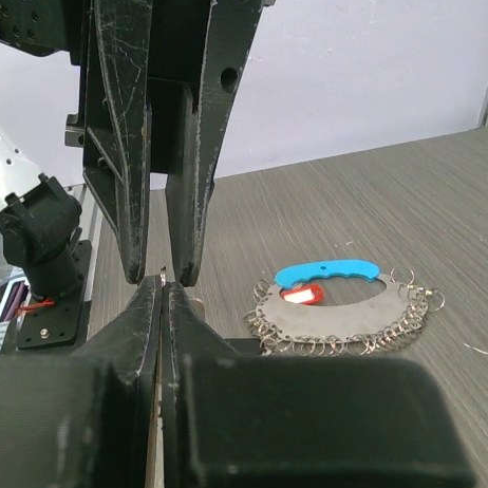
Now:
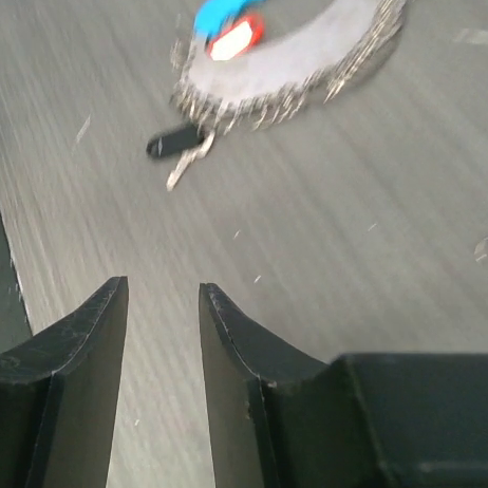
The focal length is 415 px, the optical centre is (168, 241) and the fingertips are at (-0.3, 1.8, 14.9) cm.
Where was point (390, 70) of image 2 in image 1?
[410, 352]
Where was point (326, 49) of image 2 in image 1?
[366, 323]
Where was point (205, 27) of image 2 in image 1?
[281, 283]
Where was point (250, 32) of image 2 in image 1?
[313, 295]
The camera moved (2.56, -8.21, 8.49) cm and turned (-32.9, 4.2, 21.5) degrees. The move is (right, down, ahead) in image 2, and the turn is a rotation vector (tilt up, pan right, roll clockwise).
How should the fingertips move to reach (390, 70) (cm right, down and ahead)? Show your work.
Same point in image 1: (410, 352)
Lens distortion: small
Without the rotation = (410, 352) rotated by (32.9, -4.2, -21.5) degrees = (365, 16)
Parallax in y = 16 - 70 = -54 px
Pixels from centre = 16 - 241 = -225 px
Depth = (focal length × move down - pixels from centre × move ahead) / parallax = (415 × (-8.21) - (-225) × 8.49) / (-54) = (-3407.15 - (-1910.25)) / (-54) = -1496.9 / (-54) = 27.7 cm
Right of the camera ≈ 14.9 cm
Down from the camera ≈ -11.6 cm
Offset = (right, down, depth) - fingertips = (14.9, -11.6, 27.7) - (-0.3, 1.8, 14.9) = (15.2, -13.4, 12.8) cm
Is that point where the fingertips would close? no
